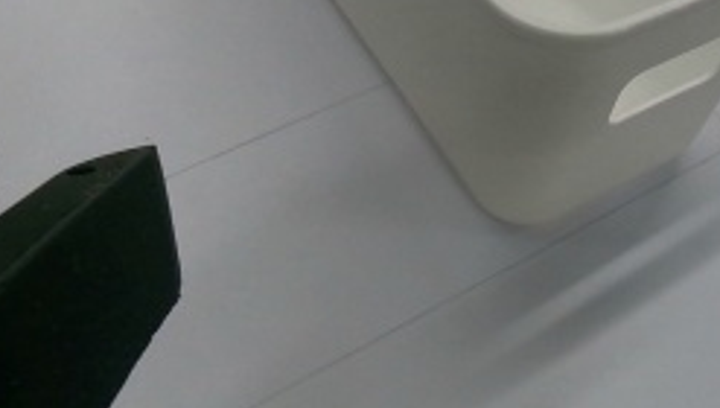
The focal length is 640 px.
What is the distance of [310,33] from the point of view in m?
0.27

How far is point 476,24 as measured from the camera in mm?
149

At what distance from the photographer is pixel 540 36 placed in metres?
0.13

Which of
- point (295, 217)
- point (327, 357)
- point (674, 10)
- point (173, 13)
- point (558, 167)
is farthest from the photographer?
point (173, 13)

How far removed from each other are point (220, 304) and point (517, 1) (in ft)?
0.57

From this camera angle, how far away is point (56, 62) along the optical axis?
0.916 feet

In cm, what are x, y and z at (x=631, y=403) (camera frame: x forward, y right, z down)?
(17.8, 8.1, 6.0)

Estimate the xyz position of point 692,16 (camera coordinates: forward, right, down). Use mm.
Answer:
(135, 74, -42)

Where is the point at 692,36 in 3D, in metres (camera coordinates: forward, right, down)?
(0.143, 0.079, -0.040)

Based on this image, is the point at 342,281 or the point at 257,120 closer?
the point at 342,281

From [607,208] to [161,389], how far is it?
157mm

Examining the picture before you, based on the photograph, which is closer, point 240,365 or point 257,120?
point 240,365

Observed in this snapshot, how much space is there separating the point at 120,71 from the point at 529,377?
0.662 feet

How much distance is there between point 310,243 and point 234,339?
40mm

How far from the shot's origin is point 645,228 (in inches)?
8.16

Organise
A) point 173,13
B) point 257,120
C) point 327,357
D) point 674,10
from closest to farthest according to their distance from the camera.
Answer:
point 674,10
point 327,357
point 257,120
point 173,13

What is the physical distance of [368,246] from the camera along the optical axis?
0.22m

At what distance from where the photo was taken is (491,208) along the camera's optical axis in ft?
0.68

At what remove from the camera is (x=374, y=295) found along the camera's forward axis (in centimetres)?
20.7

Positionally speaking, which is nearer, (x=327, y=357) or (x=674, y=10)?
(x=674, y=10)

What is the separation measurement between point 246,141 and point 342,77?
4.7 cm

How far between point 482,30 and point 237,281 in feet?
0.39

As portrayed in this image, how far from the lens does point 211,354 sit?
20.3 centimetres
